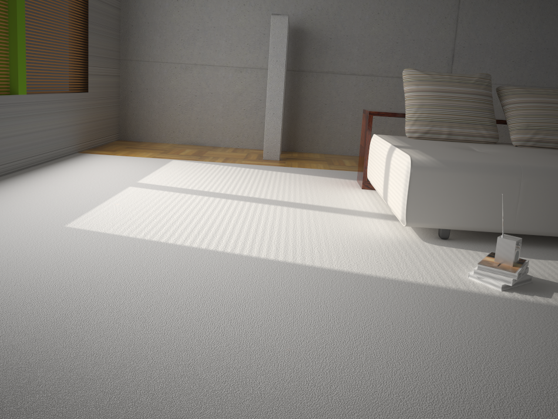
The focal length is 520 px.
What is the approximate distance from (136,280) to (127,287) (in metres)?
0.08

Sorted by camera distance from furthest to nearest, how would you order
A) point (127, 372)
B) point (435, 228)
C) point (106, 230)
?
point (435, 228) → point (106, 230) → point (127, 372)

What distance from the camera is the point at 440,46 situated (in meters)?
6.71

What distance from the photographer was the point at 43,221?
315cm

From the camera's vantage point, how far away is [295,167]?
575 cm

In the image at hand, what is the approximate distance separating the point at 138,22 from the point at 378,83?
130 inches

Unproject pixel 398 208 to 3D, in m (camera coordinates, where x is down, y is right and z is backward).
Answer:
(0.00, 0.76, -3.28)

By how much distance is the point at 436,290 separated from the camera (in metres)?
2.46

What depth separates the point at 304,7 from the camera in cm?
665

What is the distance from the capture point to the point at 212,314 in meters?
2.07

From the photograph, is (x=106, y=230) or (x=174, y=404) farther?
(x=106, y=230)

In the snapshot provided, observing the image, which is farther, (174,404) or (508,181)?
(508,181)

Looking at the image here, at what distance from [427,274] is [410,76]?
2421 mm

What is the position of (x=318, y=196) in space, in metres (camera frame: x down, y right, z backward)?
(-0.11, 0.33, -4.33)

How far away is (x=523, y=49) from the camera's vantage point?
6690 millimetres

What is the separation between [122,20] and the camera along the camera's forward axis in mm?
6766

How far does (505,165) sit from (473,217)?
37 centimetres

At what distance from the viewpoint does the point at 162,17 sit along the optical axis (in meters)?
6.74

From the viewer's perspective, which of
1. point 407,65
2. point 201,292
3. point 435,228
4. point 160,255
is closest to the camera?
point 201,292

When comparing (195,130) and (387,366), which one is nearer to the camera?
(387,366)

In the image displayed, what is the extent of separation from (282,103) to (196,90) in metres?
1.53

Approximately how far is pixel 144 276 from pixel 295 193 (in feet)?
7.13

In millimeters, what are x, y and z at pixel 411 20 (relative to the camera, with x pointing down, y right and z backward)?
(-2475, 1741, -6649)
